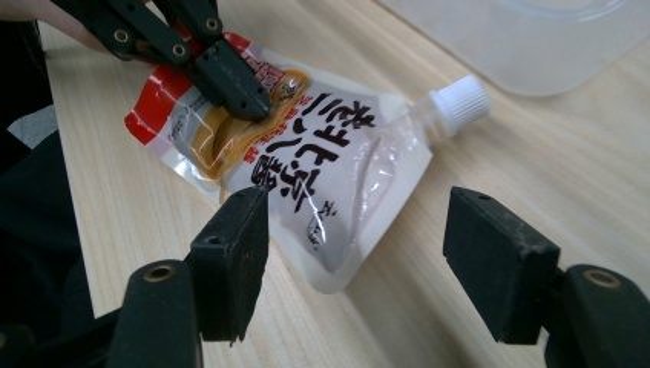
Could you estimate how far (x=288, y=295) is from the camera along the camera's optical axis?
0.138 m

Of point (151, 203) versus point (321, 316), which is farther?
point (151, 203)

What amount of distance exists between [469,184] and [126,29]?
159mm

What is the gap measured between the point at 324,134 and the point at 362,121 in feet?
0.056

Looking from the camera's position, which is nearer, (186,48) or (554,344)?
(554,344)

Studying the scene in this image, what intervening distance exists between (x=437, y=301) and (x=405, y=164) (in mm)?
52

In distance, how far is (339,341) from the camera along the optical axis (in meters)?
0.125

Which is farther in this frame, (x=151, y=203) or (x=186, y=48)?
(x=151, y=203)

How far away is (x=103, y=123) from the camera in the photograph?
0.737 ft

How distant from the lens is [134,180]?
0.193 m

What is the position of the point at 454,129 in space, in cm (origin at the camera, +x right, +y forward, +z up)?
(5.1, 13.1, 2.1)

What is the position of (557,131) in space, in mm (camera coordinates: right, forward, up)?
(96, 136, 22)

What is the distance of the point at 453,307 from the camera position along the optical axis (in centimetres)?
11.9

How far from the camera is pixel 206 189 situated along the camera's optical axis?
0.173 meters

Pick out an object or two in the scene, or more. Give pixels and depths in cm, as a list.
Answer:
- pouch (330, 177): 12.7 cm
- white screw cap (459, 105): 12.5 cm

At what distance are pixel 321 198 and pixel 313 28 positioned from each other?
0.129 metres

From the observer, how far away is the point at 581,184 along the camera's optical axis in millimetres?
125

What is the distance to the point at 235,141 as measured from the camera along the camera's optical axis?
16.6 centimetres
